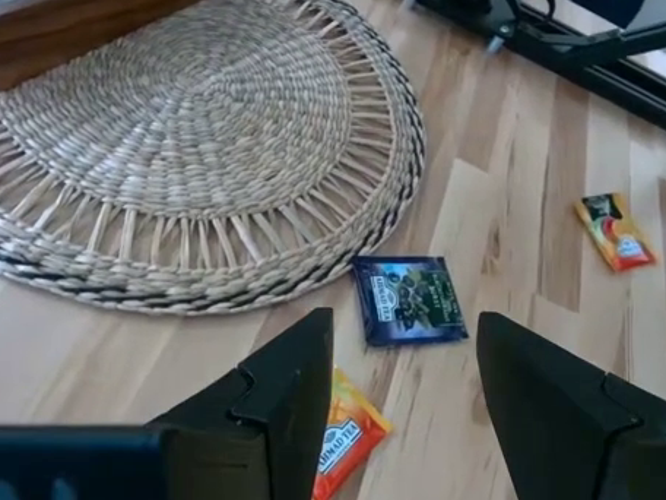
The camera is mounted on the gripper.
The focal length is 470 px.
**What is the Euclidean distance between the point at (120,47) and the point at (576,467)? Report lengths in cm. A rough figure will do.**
41

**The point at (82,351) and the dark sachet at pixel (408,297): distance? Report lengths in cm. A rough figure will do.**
20

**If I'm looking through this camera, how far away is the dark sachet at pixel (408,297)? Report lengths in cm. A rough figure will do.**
32

